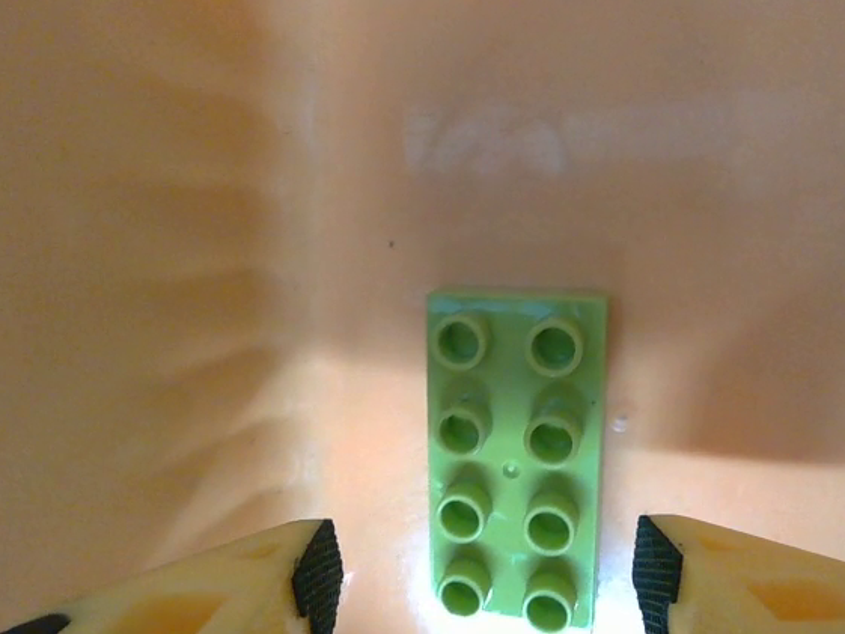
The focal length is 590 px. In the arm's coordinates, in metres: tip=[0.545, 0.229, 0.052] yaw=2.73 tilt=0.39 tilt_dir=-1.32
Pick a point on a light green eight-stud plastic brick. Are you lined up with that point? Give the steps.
Light green eight-stud plastic brick: pixel (517, 460)
Going straight down, the gripper lands at: (506, 503)
Offset right in the picture ≈ 0.002 m
Offset up in the picture ≈ 0.008 m
Picture right, in the arm's axes = (cos(yaw), sin(yaw)) = (cos(2.73), sin(2.73)) = (-0.916, 0.400)
Picture up, in the arm's axes = (-sin(yaw), cos(yaw)) = (-0.400, -0.916)
Move = offset right · picture right + offset up · picture up = 0.002 · (-0.916, 0.400) + 0.008 · (-0.400, -0.916) = (-0.005, -0.007) m
Goal = tip + move = (0.545, 0.229) + (-0.005, -0.007) = (0.540, 0.222) m
Length of the move = √((-0.005)² + (-0.007)²) = 0.009 m
Lined up (within 0.02 m)? 0.009 < 0.02, so yes
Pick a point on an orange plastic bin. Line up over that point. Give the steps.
Orange plastic bin: pixel (145, 185)
Going straight down, the gripper lands at: (506, 503)
Offset right in the picture ≈ -0.051 m
Offset up in the picture ≈ 0.056 m
Picture right, in the arm's axes = (cos(yaw), sin(yaw)) = (cos(2.73), sin(2.73)) = (-0.916, 0.400)
Picture up, in the arm's axes = (-sin(yaw), cos(yaw)) = (-0.400, -0.916)
Move = offset right · picture right + offset up · picture up = -0.051 · (-0.916, 0.400) + 0.056 · (-0.400, -0.916) = (0.024, -0.072) m
Goal = tip + move = (0.545, 0.229) + (0.024, -0.072) = (0.569, 0.157) m
Length of the move = √(0.024² + (-0.072)²) = 0.076 m
Lined up before the move (within 0.02 m)? 0.076 ≥ 0.02, so no
